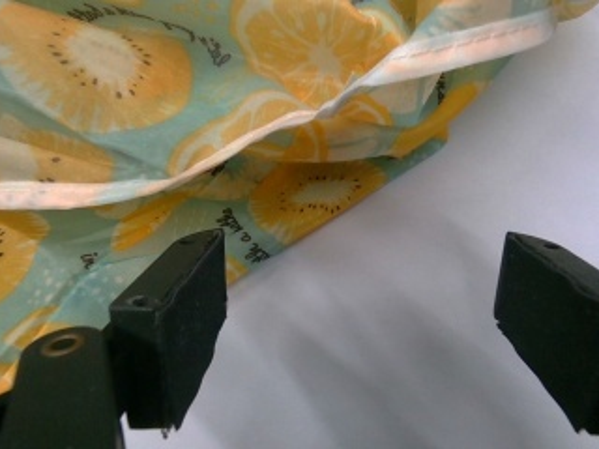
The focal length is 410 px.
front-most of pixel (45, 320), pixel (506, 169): pixel (45, 320)
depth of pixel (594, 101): 0.155 m
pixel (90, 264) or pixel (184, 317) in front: pixel (184, 317)
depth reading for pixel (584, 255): 0.128 m
